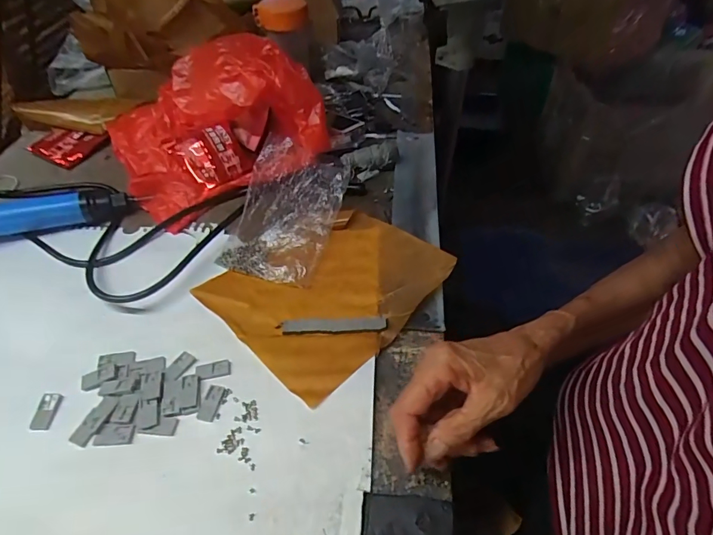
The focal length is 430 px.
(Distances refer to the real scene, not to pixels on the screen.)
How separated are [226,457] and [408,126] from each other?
505 mm

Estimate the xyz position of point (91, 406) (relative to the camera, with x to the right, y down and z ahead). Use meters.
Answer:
(-0.213, 0.112, 0.347)

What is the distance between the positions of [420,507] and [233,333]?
209 mm

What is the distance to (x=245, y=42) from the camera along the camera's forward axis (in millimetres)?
550

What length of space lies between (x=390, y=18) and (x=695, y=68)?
154.0 cm

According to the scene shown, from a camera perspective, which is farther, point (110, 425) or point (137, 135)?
point (137, 135)

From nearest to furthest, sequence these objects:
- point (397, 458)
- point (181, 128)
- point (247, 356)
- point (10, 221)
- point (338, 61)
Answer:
1. point (397, 458)
2. point (247, 356)
3. point (10, 221)
4. point (181, 128)
5. point (338, 61)

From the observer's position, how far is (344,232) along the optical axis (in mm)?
471

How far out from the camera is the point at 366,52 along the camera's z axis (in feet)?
2.44

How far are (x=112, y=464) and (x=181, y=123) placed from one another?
0.42 metres

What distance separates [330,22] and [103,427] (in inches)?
27.14

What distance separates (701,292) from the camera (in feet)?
0.79

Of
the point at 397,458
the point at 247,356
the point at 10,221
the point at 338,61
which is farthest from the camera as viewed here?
the point at 338,61

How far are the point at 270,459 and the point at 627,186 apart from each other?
1601 mm

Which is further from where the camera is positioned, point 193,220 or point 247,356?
point 193,220

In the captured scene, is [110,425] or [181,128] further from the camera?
[181,128]

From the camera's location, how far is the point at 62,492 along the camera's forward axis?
30.9 centimetres

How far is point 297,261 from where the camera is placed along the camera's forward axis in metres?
0.44

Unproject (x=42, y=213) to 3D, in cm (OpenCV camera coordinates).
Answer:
(-35.2, -6.1, 48.5)

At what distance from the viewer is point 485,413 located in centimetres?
26.3

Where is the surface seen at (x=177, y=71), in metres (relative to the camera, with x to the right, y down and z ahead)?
(-0.241, -0.264, 0.582)

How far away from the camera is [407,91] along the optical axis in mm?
713

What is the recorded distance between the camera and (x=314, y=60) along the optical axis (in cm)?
80.7
